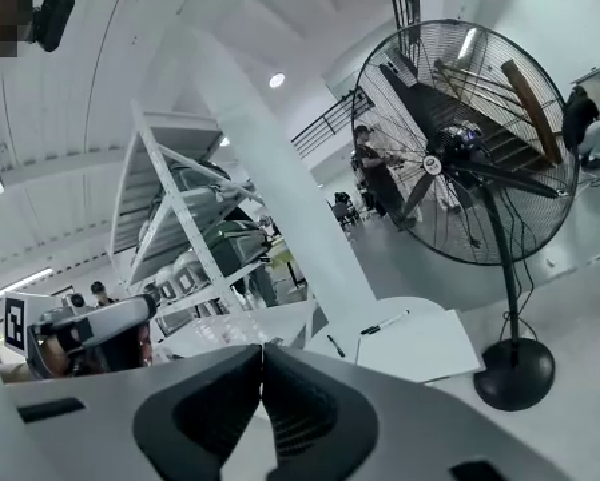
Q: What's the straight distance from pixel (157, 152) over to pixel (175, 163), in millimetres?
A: 162 mm
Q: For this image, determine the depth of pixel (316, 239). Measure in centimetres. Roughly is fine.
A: 99 cm
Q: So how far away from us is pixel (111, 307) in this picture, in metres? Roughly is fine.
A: 0.14 m
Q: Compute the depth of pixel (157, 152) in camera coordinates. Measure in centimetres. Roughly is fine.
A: 66 cm
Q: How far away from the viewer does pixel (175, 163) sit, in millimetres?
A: 824 mm
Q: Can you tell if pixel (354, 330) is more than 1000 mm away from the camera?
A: no
